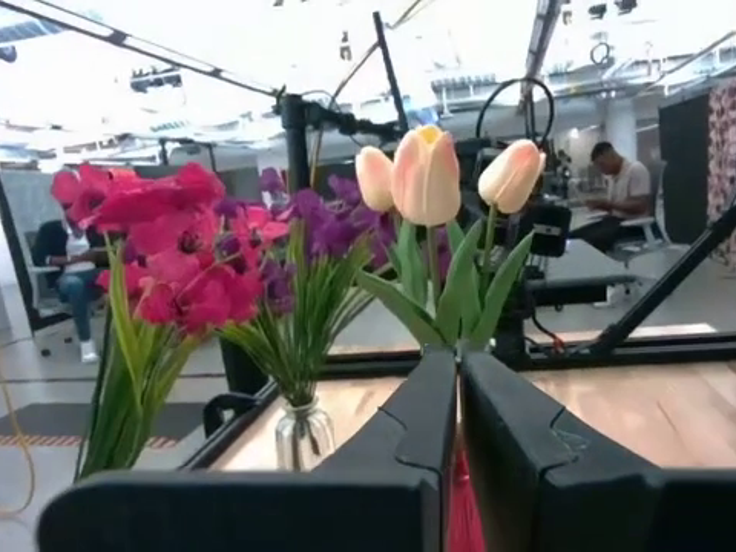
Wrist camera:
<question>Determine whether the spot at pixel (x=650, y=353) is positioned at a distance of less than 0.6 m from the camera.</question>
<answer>No.</answer>
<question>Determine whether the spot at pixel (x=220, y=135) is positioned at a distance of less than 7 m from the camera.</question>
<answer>Yes.</answer>
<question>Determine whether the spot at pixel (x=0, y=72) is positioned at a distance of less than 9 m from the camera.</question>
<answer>Yes.</answer>
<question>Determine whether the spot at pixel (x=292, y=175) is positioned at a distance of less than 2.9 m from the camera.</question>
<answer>Yes.</answer>
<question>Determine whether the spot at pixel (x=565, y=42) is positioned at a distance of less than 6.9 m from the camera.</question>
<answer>Yes.</answer>
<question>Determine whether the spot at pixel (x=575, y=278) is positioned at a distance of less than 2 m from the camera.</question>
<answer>Yes.</answer>
